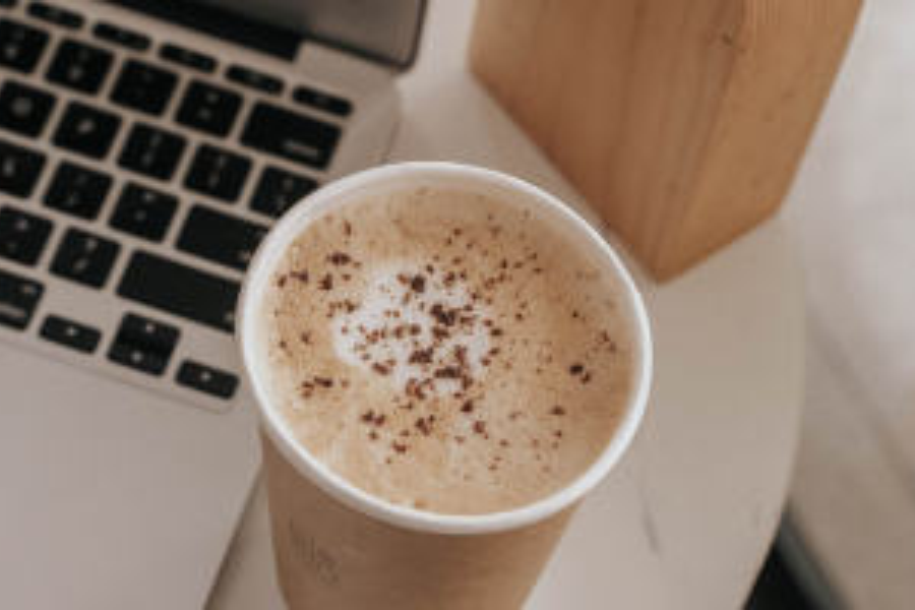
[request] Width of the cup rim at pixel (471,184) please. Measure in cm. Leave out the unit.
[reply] 8.6
